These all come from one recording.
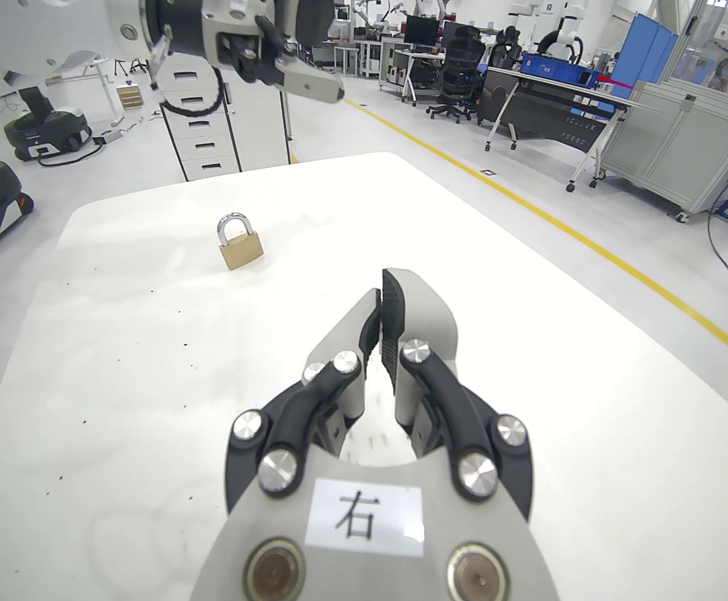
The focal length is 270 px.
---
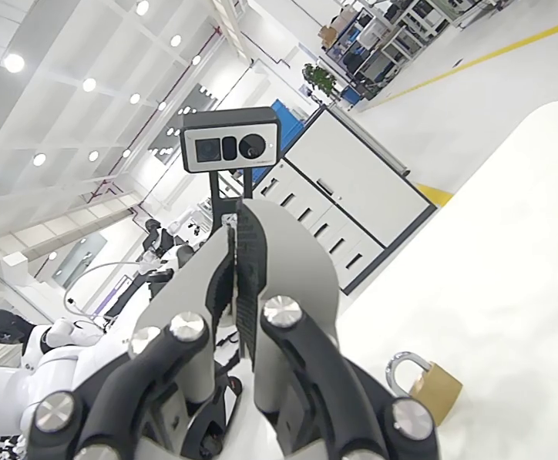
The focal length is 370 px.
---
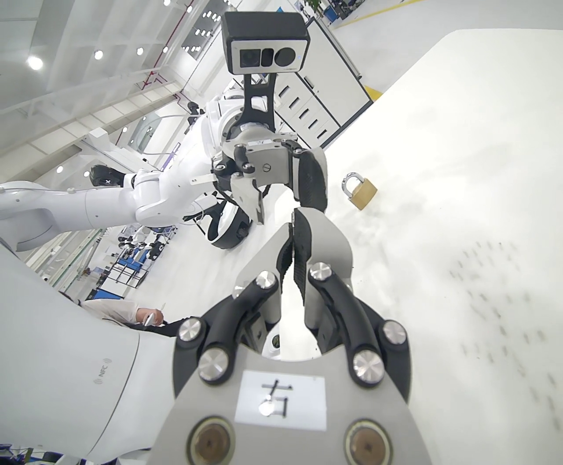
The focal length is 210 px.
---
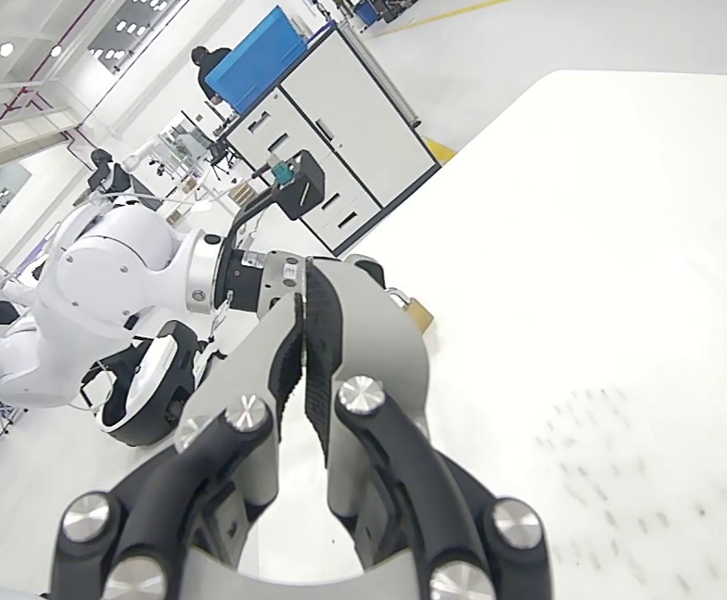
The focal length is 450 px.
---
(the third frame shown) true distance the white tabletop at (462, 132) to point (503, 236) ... 0.17 meters
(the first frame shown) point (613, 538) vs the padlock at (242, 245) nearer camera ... Point (613, 538)
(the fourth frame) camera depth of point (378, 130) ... 2.27 meters
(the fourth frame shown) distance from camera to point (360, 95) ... 2.17 meters
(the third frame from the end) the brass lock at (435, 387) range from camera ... 0.32 meters
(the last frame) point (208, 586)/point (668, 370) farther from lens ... Point (668, 370)
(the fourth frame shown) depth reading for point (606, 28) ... 2.25 meters
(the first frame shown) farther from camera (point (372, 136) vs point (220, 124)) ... Point (372, 136)
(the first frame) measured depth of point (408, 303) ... 0.10 meters
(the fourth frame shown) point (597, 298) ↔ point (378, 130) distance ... 2.10 meters
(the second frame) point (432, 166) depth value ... 2.82 meters
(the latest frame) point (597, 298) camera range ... 0.35 meters
